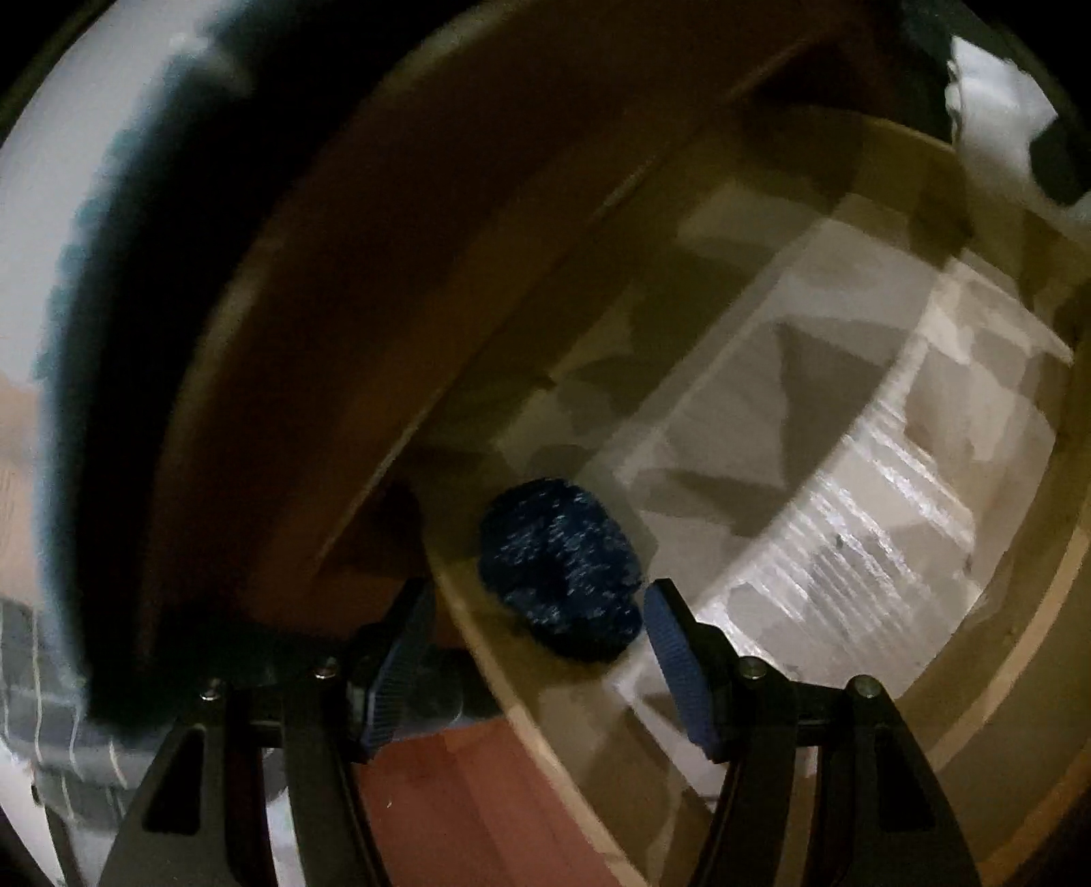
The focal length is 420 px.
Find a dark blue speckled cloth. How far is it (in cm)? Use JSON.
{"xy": [558, 559], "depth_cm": 17.7}
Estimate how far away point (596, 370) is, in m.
0.242
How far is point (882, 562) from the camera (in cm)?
12.4
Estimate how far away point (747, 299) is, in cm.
19.5
